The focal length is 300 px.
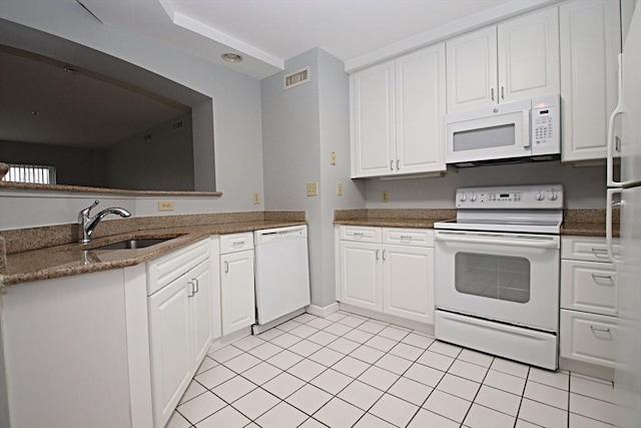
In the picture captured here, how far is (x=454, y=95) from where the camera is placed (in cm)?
245

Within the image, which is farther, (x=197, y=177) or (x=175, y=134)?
(x=175, y=134)

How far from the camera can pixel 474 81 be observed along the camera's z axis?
236 centimetres

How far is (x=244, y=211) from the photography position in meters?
3.09

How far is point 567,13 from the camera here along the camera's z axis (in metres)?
1.99

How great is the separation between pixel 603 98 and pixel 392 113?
1455 millimetres

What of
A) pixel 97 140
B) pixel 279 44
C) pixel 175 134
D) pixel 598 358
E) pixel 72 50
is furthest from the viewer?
pixel 97 140

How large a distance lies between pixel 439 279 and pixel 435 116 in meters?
1.35

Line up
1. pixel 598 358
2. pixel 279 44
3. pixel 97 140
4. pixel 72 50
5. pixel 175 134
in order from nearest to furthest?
pixel 598 358 → pixel 72 50 → pixel 279 44 → pixel 175 134 → pixel 97 140

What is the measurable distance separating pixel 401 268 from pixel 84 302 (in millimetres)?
2109

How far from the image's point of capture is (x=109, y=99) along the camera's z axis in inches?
164

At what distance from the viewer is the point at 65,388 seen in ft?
3.39

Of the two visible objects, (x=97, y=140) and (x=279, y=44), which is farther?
(x=97, y=140)

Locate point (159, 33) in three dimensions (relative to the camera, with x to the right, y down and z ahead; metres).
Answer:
(-1.24, -1.39, 2.31)

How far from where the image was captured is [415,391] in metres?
1.70

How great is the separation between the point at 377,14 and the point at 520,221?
189 cm

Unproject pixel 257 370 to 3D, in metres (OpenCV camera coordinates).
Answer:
(-0.41, 1.01, 1.94)

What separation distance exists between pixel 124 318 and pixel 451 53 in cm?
282

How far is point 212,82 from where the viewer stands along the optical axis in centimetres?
283

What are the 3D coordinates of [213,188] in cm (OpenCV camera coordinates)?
(-102, -24, 287)

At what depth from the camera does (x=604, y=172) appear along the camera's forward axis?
2094mm

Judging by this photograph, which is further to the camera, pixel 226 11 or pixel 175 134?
pixel 175 134

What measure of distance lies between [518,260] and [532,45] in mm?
1506
